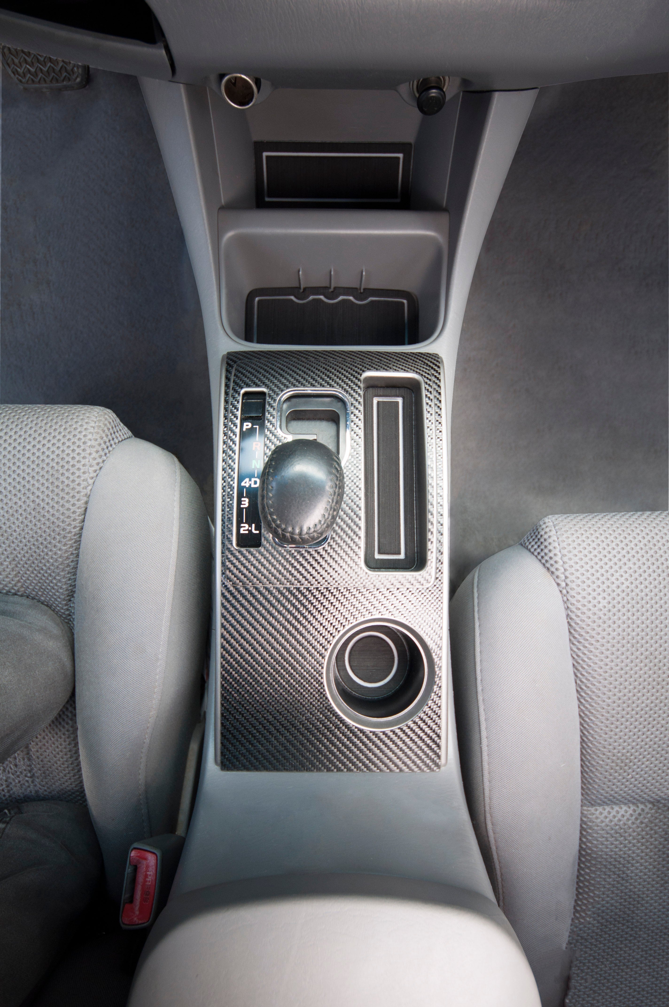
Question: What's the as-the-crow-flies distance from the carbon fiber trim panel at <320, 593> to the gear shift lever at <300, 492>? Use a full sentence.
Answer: A string stretched from the carbon fiber trim panel at <320, 593> to the gear shift lever at <300, 492> would measure 0.102 m.

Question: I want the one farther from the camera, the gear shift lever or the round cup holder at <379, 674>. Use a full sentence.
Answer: Checking the gear shift lever against the round cup holder at <379, 674>, the farther from the camera turns out to be the round cup holder.

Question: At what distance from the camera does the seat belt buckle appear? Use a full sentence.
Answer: From where the picture was taken, the seat belt buckle is about 0.490 m away.

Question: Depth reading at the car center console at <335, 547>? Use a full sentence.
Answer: From the look of it, the car center console at <335, 547> is 0.563 m from the camera.

